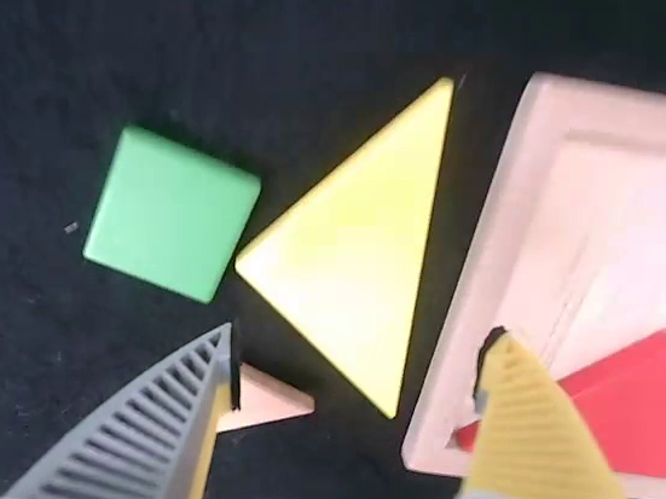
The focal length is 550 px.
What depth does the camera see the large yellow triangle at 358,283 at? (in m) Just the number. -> 0.149
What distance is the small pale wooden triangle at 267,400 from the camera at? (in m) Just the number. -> 0.163
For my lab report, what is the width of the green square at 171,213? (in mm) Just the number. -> 35
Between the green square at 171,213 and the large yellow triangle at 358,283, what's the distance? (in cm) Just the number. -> 5.3
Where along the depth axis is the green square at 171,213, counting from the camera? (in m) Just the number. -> 0.136
